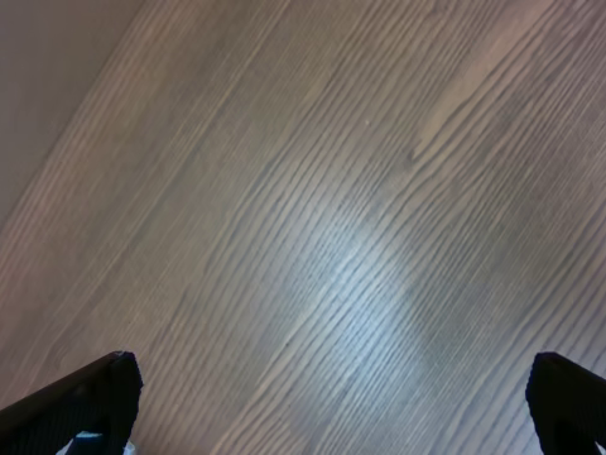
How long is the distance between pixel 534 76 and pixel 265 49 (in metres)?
0.27

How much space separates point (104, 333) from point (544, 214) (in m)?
0.47

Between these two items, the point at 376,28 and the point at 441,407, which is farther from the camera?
the point at 376,28

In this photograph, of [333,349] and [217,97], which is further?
[217,97]

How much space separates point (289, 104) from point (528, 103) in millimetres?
233

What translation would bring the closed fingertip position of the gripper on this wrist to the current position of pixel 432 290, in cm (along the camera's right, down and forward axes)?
(11.5, 2.3, 27.8)

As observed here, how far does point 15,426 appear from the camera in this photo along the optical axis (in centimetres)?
6.6

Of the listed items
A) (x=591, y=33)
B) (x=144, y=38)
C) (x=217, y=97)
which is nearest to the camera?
(x=591, y=33)

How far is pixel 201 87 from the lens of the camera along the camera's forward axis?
465 millimetres

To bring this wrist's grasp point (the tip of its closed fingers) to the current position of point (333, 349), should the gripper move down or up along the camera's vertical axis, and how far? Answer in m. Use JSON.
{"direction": "down", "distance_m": 0.082}

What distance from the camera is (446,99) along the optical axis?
387 mm

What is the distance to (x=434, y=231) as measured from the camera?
0.38 meters

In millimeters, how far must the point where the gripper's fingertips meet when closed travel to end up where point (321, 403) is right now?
325

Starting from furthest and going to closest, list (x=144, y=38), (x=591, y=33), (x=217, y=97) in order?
1. (x=144, y=38)
2. (x=217, y=97)
3. (x=591, y=33)

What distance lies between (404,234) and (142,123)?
1.063ft

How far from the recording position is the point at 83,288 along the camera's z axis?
0.48 metres

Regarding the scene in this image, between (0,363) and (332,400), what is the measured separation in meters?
0.40

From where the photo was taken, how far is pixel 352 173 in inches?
15.96

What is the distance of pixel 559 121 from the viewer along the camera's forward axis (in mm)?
355

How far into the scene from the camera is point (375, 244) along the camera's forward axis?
1.285 feet

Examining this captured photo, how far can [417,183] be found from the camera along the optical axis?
15.21 inches

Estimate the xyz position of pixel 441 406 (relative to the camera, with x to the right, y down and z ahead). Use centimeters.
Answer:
(12.4, 16.0, 36.0)

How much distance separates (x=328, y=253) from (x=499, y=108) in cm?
21.2

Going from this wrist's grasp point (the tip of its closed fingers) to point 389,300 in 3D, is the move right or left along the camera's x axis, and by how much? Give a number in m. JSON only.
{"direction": "right", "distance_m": 0.077}

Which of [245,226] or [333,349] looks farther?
[245,226]

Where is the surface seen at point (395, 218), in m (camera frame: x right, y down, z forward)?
(0.090, -0.009, 0.389)

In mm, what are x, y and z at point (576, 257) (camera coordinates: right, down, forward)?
(238, 26, 341)
